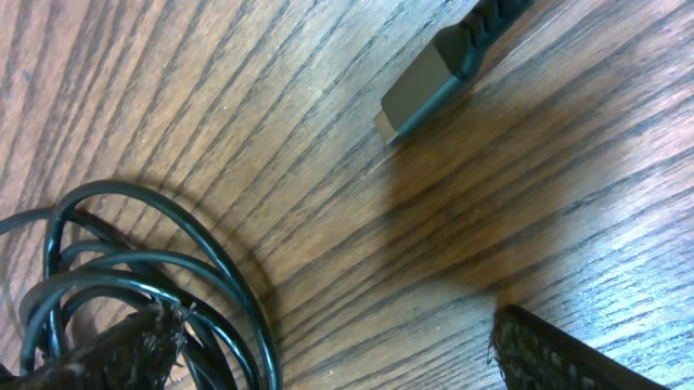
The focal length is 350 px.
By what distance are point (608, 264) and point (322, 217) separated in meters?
0.076

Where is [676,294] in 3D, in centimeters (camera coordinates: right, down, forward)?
(8.1, 2.5, 8.5)

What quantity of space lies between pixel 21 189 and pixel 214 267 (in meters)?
0.088

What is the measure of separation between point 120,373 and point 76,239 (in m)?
0.093

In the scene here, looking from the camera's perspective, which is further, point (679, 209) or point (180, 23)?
point (180, 23)

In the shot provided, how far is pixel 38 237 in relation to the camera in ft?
0.462

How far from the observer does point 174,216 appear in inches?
4.35

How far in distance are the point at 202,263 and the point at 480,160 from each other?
0.297 feet

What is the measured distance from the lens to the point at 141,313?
0.082 m

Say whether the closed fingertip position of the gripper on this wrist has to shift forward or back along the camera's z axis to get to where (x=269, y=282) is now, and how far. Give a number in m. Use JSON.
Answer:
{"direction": "forward", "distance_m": 0.021}

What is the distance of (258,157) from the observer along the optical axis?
10.5cm

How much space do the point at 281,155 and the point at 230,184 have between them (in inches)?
0.81

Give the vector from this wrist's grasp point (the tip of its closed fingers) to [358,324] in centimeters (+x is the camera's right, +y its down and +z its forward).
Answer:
(0.5, 0.7, 1.7)

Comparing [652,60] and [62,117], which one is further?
[62,117]

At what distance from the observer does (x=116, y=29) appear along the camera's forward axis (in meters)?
0.107

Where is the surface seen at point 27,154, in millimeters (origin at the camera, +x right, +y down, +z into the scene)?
(-118, -15, 130)

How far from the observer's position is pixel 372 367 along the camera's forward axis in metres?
0.114

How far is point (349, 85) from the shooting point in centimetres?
9.3

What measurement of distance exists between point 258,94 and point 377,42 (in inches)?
1.43

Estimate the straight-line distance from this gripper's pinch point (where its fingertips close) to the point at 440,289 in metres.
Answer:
0.030

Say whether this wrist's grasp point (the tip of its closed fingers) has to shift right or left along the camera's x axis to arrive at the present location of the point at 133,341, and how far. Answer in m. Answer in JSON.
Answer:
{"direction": "left", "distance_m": 0.043}

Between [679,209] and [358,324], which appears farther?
[358,324]

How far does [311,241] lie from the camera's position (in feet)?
0.354

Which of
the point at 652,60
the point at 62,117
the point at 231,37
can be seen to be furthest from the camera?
the point at 62,117

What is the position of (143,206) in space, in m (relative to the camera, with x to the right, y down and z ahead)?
(-0.070, 0.005, 0.122)

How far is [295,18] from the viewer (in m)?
0.092

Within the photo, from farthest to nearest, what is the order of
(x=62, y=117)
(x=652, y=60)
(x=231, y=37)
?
(x=62, y=117) > (x=231, y=37) > (x=652, y=60)
